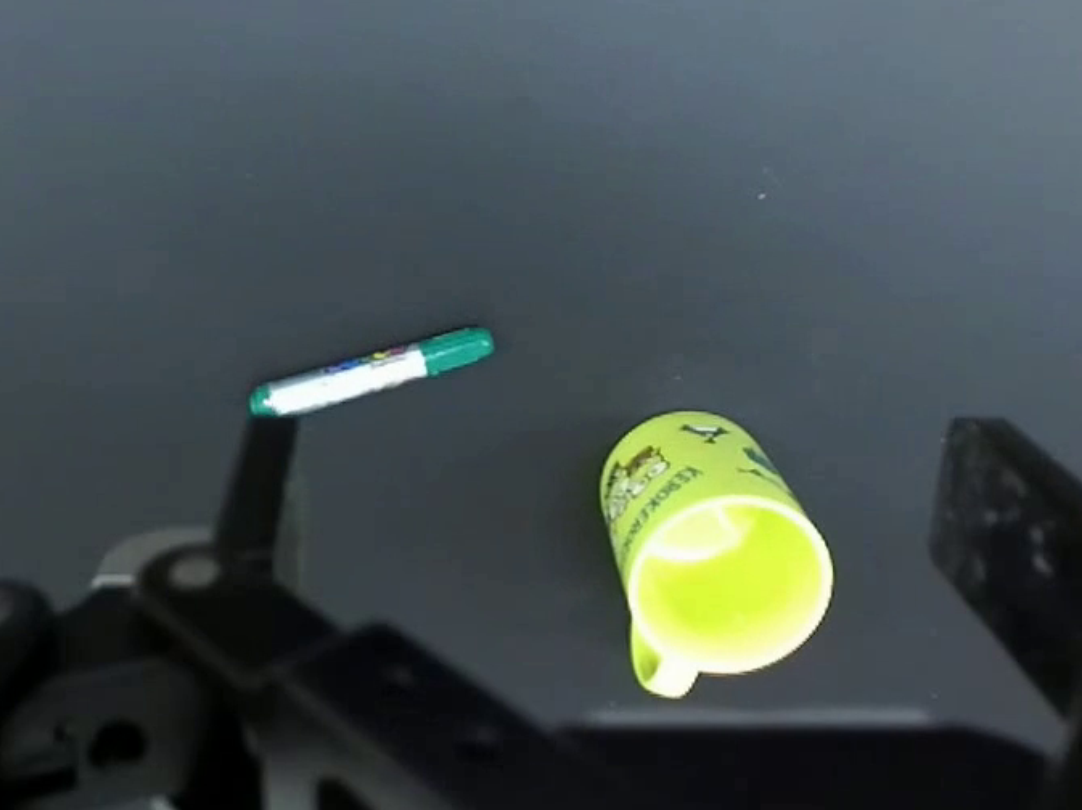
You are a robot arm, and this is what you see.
the cup width estimate: 8.7cm
